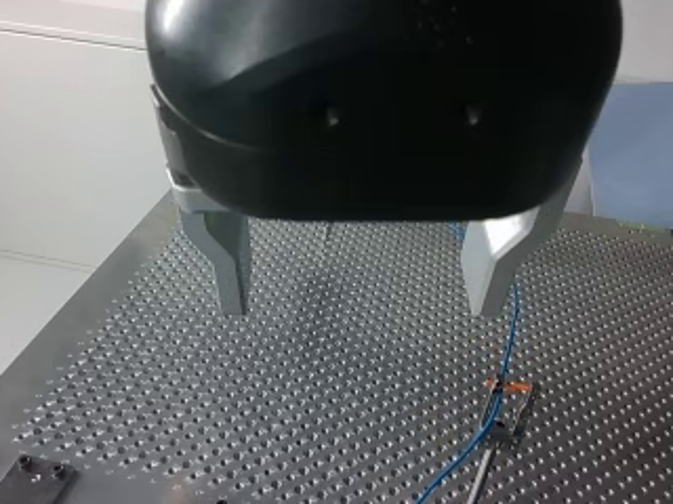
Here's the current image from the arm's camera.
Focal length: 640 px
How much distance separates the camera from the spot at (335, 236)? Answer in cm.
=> Roughly 91.2 cm.
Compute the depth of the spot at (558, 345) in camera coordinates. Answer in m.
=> 0.752 m.
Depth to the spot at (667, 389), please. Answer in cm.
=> That's 70.7 cm.
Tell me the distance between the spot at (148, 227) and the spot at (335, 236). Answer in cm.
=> The distance is about 26.1 cm.
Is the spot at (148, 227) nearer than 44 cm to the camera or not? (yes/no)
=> no
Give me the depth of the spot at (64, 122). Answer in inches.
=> I'd say 64.9 in.
